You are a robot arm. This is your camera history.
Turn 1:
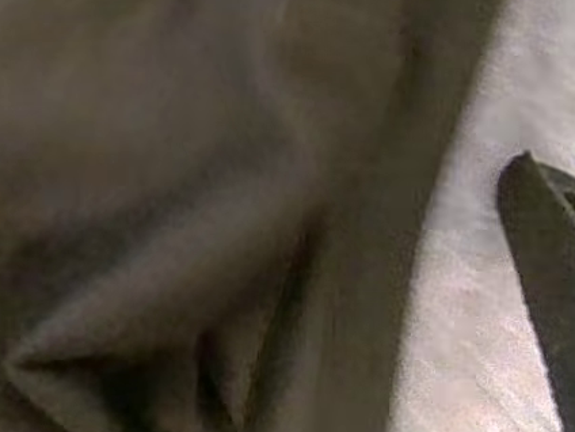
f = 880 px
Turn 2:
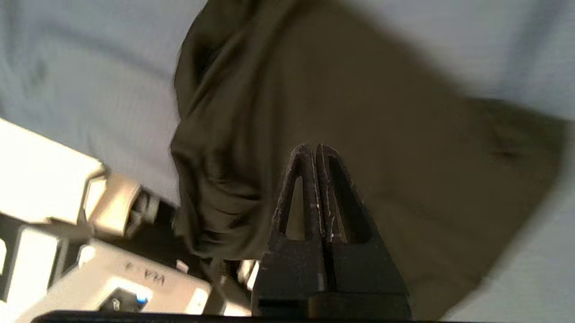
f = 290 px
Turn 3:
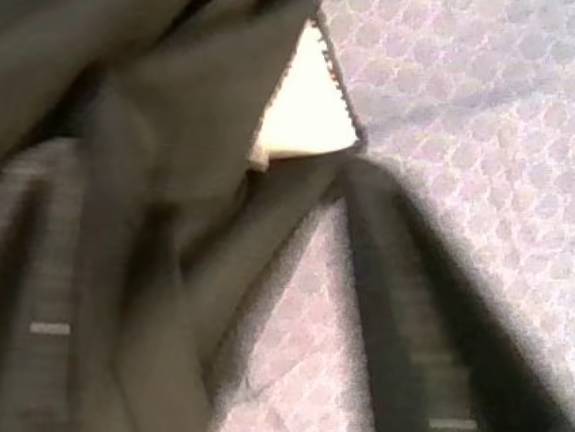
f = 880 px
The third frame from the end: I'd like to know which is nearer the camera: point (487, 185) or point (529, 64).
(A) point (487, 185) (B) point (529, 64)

(A) point (487, 185)

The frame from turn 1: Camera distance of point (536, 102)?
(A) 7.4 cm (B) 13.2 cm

(B) 13.2 cm

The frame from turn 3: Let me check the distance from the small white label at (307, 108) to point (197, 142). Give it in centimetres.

3.0 cm

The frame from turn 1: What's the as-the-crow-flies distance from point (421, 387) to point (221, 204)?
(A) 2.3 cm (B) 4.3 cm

(B) 4.3 cm

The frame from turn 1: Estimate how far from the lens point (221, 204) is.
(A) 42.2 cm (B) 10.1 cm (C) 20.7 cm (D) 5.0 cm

(B) 10.1 cm

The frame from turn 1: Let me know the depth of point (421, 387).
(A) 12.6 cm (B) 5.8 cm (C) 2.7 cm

(A) 12.6 cm

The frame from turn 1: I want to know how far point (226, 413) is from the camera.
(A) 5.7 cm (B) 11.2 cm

(B) 11.2 cm

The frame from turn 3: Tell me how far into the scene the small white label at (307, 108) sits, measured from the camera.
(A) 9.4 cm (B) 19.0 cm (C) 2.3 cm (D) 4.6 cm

(B) 19.0 cm

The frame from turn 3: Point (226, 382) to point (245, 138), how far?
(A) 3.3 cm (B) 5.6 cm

(B) 5.6 cm

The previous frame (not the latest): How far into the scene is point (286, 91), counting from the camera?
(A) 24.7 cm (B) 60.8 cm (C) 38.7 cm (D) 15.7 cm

(A) 24.7 cm

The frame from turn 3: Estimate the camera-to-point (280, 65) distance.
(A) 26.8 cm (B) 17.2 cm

(B) 17.2 cm

